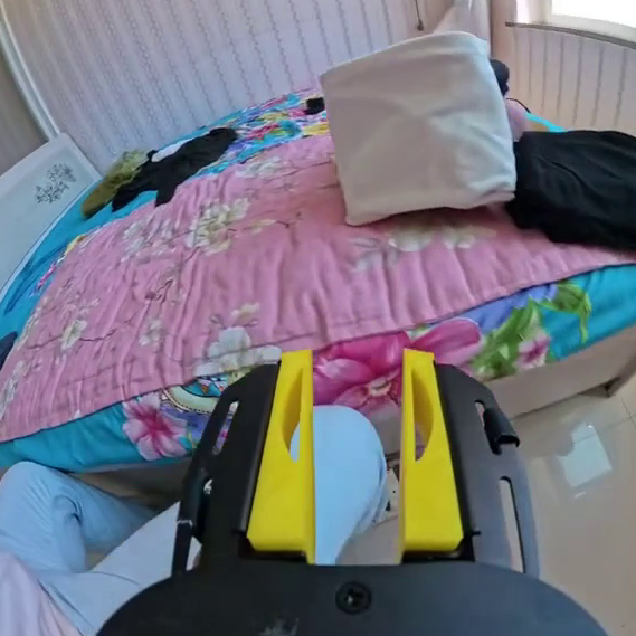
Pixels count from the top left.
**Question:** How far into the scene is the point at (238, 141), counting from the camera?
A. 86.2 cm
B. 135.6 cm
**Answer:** B.

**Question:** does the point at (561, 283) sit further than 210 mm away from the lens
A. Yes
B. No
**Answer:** A.

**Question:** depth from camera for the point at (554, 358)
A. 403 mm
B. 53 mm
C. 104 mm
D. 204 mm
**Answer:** A.

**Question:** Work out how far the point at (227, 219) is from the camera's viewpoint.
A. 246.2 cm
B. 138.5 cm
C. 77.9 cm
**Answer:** C.

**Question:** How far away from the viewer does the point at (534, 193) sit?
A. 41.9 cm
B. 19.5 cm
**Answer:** A.

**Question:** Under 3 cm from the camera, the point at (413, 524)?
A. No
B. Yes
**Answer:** A.

